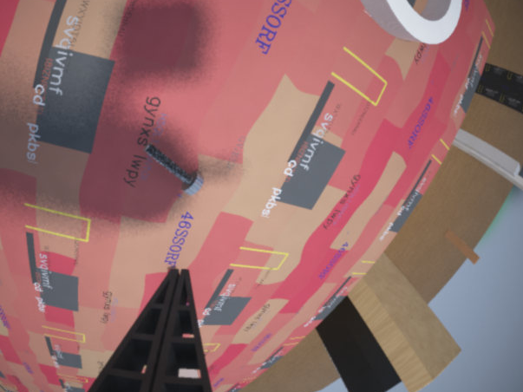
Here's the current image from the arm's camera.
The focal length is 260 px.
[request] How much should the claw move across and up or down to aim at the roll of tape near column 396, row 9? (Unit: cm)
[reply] Right: 12.0 cm, up: 12.1 cm
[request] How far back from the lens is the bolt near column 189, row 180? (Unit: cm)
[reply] 15.3 cm
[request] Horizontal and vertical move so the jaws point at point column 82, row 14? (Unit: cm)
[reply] Left: 5.6 cm, up: 10.8 cm
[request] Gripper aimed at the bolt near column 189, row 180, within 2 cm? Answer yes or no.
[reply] Yes
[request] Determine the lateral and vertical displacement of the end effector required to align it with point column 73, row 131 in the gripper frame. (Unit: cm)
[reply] Left: 7.1 cm, up: 4.4 cm
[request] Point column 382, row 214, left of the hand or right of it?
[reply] Right
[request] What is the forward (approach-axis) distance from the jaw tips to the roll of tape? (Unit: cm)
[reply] 7.4 cm
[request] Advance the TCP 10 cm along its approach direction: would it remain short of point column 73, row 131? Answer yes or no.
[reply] No
